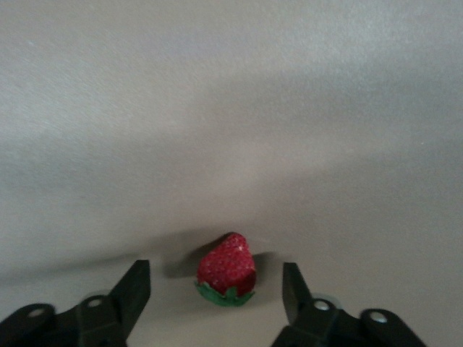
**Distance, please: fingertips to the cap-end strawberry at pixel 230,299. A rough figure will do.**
approximately 2 cm

